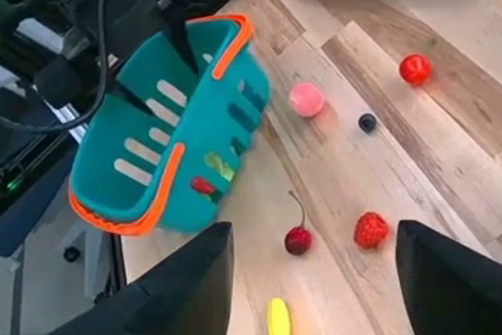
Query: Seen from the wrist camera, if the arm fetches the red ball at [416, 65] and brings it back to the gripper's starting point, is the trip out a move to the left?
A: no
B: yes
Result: A
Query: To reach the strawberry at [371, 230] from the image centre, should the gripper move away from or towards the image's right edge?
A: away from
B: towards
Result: B
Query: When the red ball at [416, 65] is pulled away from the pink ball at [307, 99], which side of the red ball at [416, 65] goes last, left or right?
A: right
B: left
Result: B
